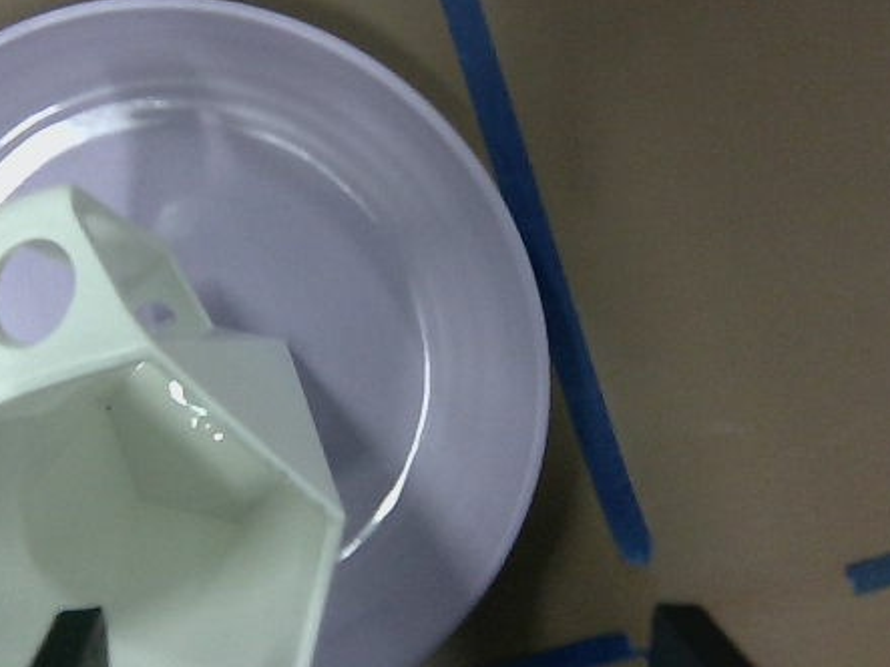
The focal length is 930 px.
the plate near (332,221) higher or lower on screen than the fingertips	Higher.
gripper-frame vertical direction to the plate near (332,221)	Up.
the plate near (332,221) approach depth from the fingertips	10.3 cm.
